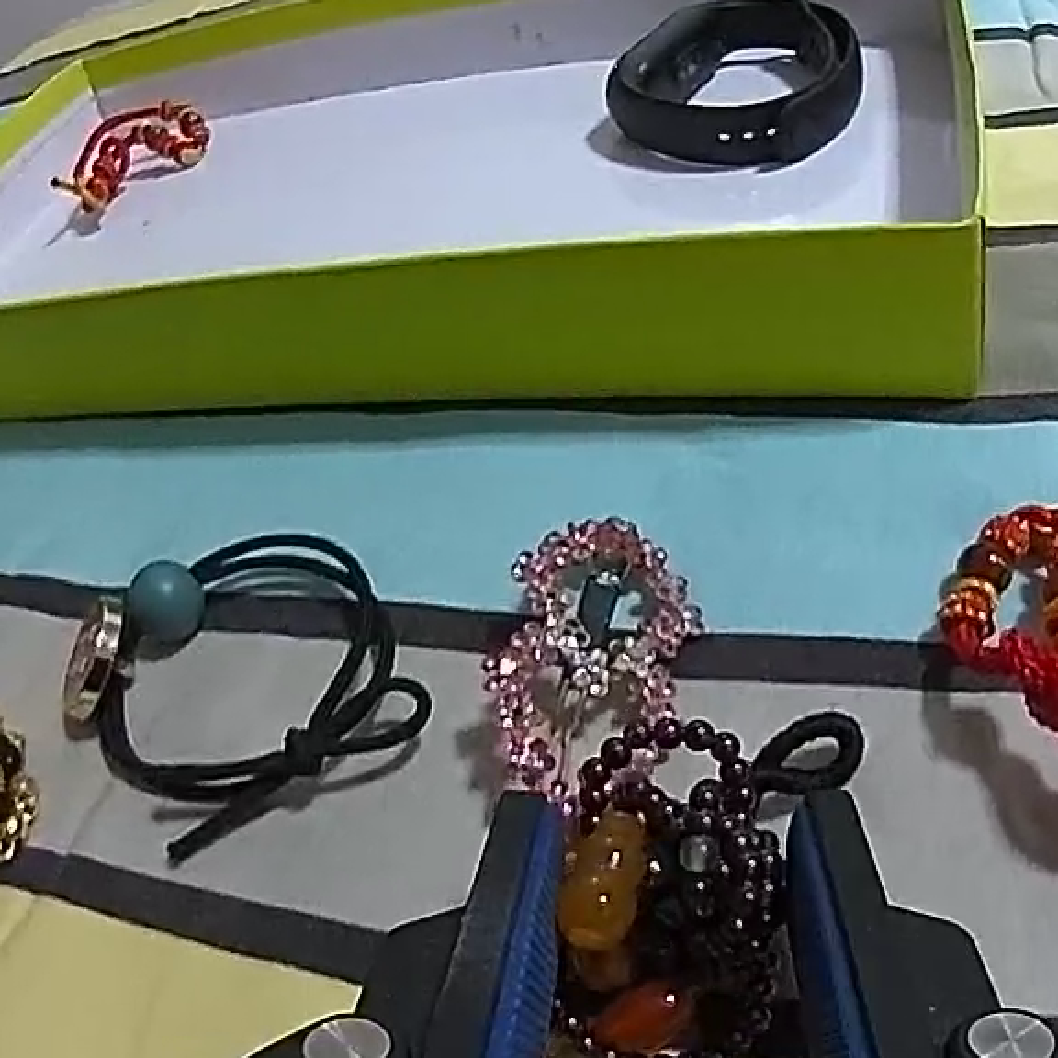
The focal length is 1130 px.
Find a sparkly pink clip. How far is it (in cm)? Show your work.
Location: (555, 669)
Edge pixels: (510, 637), (672, 683)
Span in pixels = √((672 - 510)² + (683 - 637)²) = 168 px
Real span ≈ 2.4 cm
Distance from the camera = focal length · real span / span in pixels = 1130 · 2.4 / 168 = 16.1 cm
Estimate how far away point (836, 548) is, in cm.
16.4
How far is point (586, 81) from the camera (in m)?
0.283
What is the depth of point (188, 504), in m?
0.197
